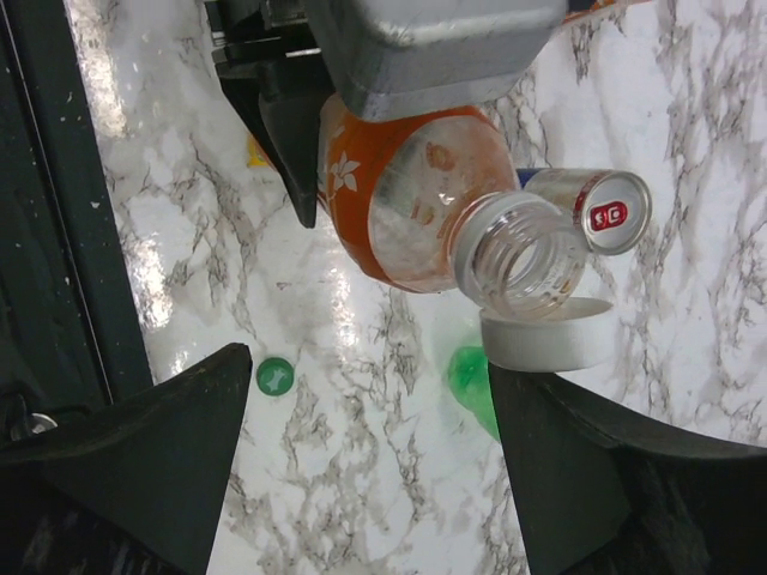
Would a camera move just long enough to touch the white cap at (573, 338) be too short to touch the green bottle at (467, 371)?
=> yes
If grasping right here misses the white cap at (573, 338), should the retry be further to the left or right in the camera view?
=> right
